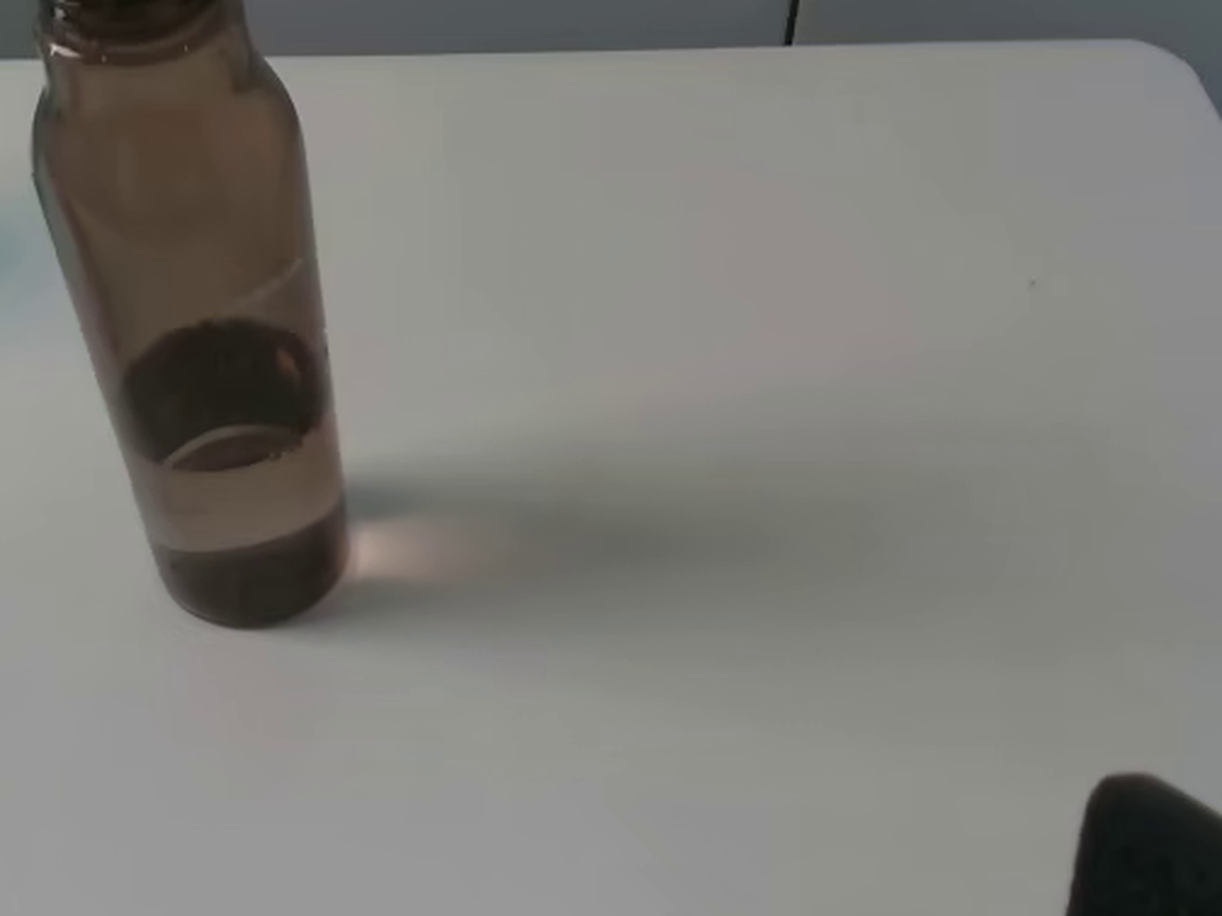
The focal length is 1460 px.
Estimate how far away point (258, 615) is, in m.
0.46
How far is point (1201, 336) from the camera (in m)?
0.53
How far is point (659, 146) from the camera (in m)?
0.61
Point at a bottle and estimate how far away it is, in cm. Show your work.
Position in the image: (190, 300)
Endpoints: (65, 273), (315, 237)
Span in pixels = √((315 − 65)² + (273 − 237)²) = 253 px
Real span ≈ 6.4 cm
Distance = focal length × real span / span in pixels = 1460 × 6.4 / 253 = 36.9 cm
